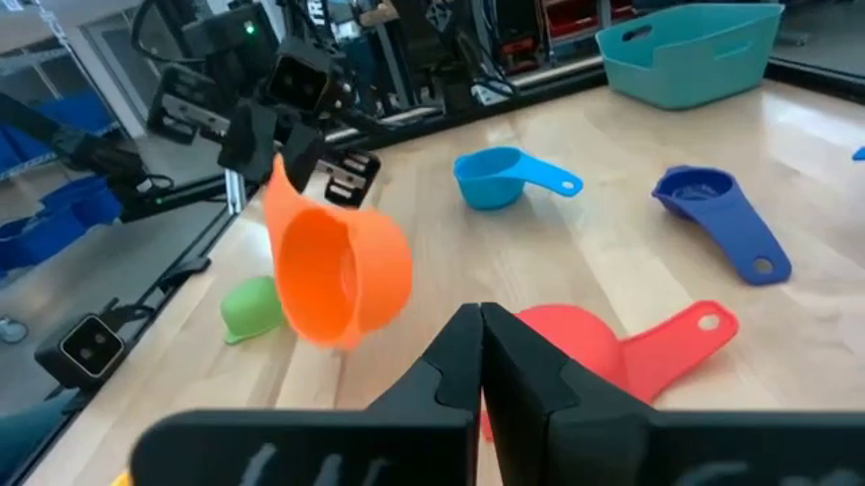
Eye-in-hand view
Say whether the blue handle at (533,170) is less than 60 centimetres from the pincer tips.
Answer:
Yep
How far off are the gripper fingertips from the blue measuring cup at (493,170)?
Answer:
35.3 centimetres
